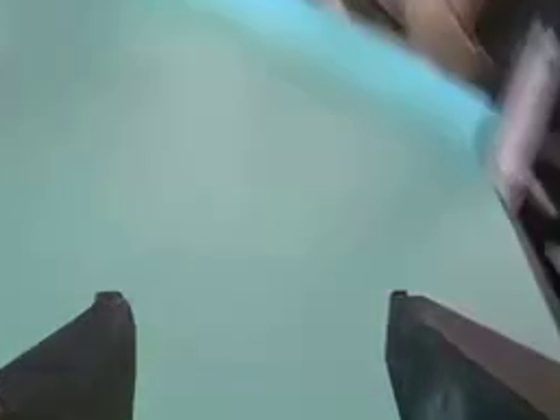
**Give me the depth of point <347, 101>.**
Roughly 58 cm.

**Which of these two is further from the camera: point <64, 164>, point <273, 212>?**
Point <273, 212>.

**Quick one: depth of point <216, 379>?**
Roughly 25 cm.

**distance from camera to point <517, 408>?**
Roughly 7 cm.

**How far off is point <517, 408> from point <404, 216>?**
Roughly 38 cm.

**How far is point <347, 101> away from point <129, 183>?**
Roughly 30 cm.

